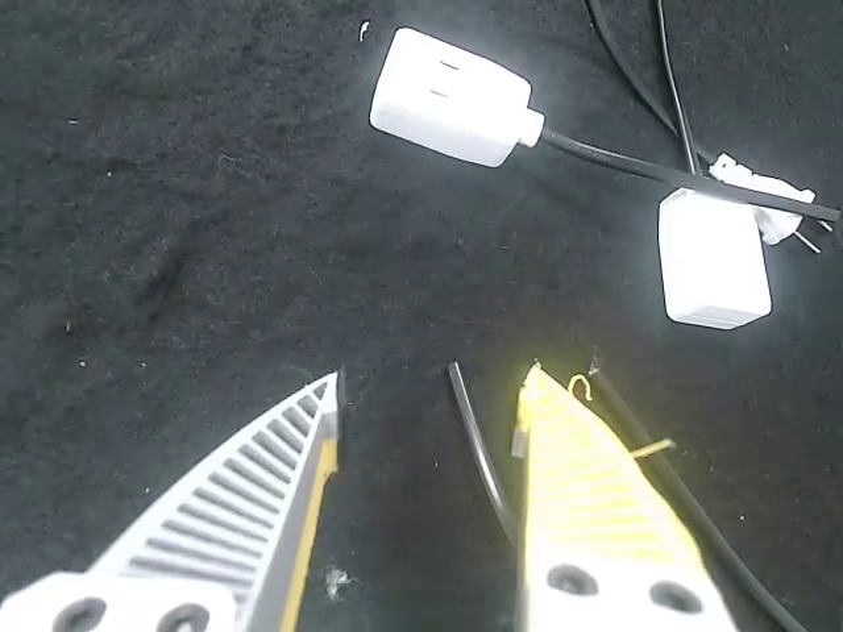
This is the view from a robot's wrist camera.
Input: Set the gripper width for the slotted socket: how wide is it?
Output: about 34 mm
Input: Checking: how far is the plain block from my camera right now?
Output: about 203 mm
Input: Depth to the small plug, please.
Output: about 227 mm
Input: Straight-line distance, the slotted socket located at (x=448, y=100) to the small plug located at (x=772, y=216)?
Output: about 132 mm
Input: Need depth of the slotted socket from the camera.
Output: about 195 mm
